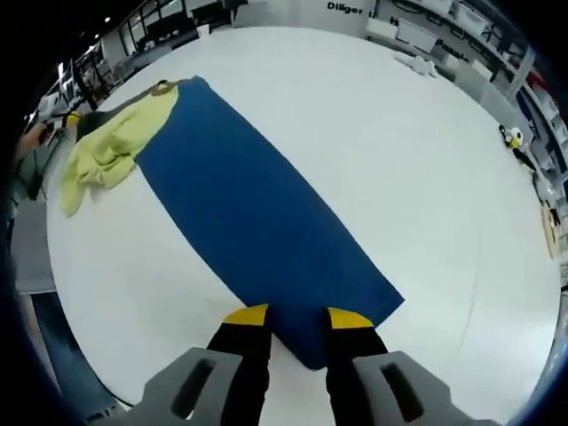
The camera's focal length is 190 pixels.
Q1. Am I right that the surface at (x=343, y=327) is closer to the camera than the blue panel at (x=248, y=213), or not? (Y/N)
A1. Y

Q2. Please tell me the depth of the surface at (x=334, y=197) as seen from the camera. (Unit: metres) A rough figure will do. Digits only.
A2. 0.16

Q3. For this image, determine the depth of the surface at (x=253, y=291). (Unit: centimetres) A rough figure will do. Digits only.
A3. 13

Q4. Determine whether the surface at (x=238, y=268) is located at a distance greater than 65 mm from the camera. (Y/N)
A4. Y

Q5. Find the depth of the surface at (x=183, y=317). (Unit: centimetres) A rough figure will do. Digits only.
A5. 12

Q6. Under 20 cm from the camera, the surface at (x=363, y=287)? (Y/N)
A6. Y

